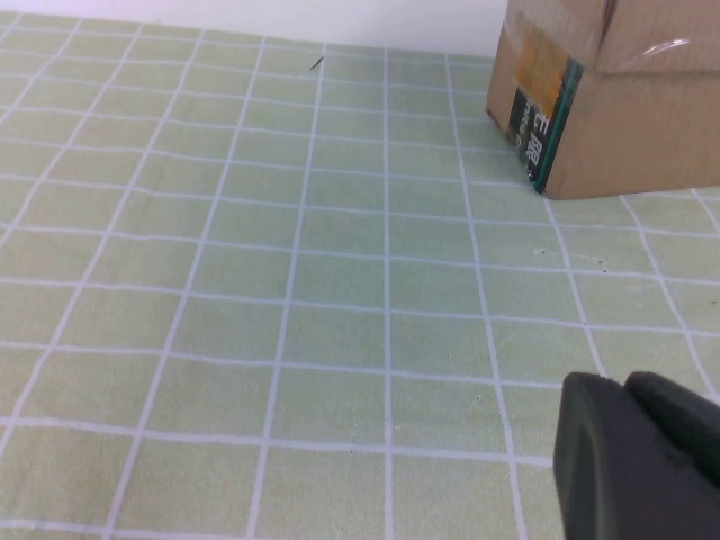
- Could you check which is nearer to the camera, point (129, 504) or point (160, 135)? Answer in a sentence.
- The nearer one is point (129, 504).
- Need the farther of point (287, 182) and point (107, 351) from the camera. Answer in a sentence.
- Point (287, 182) is more distant.
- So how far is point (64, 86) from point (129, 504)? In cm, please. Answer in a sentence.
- I get 32.6 cm.
